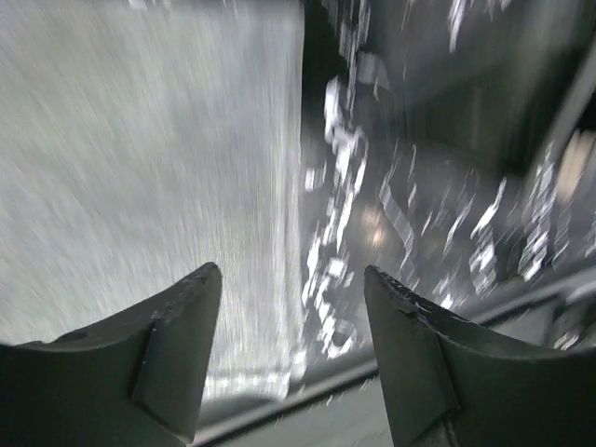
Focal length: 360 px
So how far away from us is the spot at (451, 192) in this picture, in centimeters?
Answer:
28.6
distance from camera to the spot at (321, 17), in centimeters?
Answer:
21.3
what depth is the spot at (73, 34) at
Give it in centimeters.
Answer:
17.6
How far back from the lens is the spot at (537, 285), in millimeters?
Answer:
359
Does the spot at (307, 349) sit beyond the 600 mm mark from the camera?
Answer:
No
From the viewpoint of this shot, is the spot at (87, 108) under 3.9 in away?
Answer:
No
